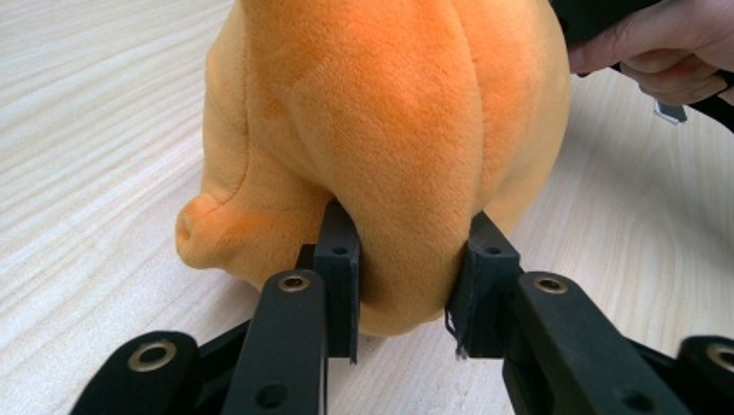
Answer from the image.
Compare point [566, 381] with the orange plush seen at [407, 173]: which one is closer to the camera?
point [566, 381]
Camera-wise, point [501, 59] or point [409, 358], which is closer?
point [501, 59]
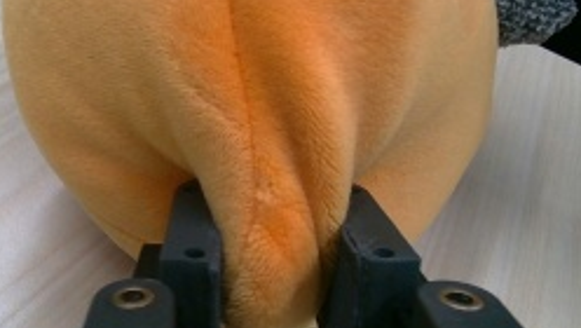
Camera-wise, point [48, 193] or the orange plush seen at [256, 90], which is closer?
orange plush seen at [256, 90]
